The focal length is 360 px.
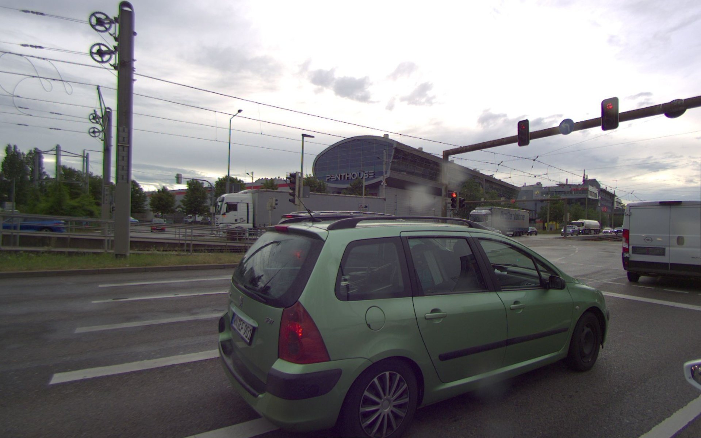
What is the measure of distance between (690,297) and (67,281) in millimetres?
13117

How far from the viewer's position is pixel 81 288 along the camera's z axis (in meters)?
6.90

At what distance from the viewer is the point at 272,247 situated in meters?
2.19

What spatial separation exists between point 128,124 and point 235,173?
6399 centimetres

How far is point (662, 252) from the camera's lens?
30.0 feet

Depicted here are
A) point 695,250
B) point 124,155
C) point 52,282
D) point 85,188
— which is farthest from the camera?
point 85,188

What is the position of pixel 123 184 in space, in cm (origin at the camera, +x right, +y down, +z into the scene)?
(-671, -105, 1052)

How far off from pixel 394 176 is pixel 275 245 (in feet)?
225

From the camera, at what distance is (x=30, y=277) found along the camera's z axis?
25.7 ft

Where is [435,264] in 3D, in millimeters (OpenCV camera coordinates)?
(698, 354, 3073)

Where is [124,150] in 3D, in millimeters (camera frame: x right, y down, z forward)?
(-6747, -2030, 10607)

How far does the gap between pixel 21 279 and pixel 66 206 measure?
36.8 metres

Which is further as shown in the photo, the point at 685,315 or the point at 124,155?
the point at 124,155

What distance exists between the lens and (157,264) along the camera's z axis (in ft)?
31.3

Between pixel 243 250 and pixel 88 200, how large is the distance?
157ft

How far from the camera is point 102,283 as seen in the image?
748 cm

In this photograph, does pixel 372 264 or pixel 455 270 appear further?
pixel 455 270

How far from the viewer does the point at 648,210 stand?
936cm

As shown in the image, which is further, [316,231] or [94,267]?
[94,267]

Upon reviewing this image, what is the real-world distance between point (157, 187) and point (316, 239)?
281 ft

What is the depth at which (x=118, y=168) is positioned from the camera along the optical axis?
34.3ft

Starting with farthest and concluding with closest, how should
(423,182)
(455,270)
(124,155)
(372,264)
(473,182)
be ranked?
1. (423,182)
2. (473,182)
3. (124,155)
4. (455,270)
5. (372,264)

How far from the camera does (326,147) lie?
7652 cm
